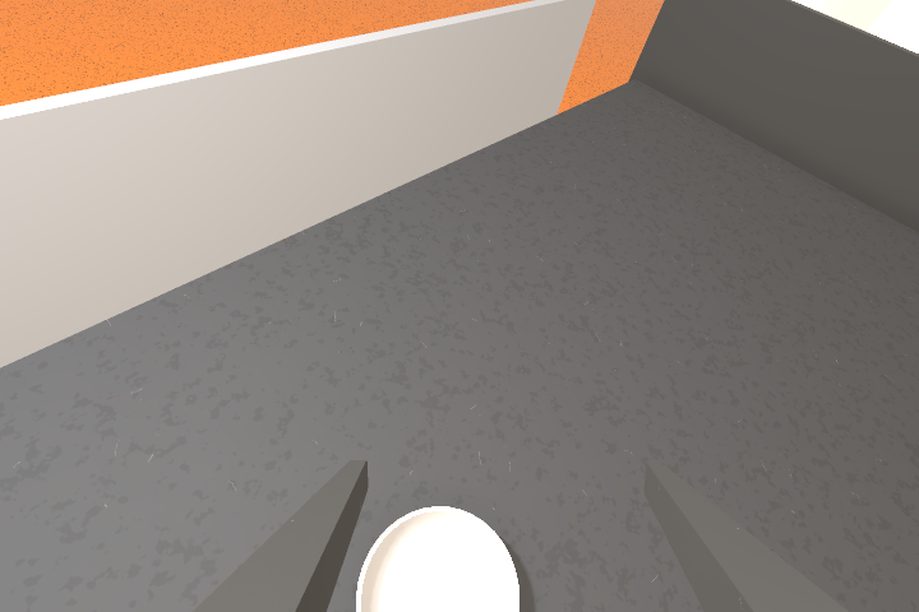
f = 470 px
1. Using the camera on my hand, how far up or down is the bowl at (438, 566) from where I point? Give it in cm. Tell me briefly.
Around 17.6 centimeters down, I think.
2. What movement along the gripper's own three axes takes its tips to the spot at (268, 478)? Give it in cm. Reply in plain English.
About 16.5 centimeters to the left, 12.6 centimeters down and 18.8 centimeters forward.
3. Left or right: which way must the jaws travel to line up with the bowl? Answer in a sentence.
Pretty sure it's left.
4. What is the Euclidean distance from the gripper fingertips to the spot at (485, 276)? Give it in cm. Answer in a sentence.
It's 39.7 centimeters.
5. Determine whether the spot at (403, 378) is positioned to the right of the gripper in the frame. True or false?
False
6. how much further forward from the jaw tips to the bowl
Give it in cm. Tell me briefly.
15.8 centimeters more.
